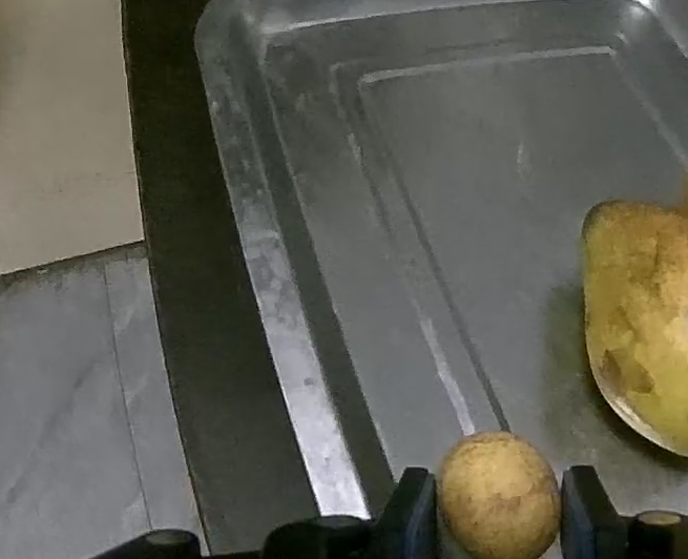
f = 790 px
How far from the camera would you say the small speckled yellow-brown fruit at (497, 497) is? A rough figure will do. Maybe 15 cm.
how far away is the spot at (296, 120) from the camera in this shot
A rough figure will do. Approximately 26 cm.
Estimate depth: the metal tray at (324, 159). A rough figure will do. The depth is 25 cm.
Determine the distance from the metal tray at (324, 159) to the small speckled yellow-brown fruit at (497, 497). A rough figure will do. About 13 cm apart.
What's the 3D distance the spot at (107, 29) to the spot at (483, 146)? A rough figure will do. I'd say 130 cm.
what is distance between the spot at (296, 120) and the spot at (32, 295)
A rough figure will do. My estimate is 95 cm.
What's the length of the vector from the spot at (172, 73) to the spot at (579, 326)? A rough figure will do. Straight line: 16 cm.
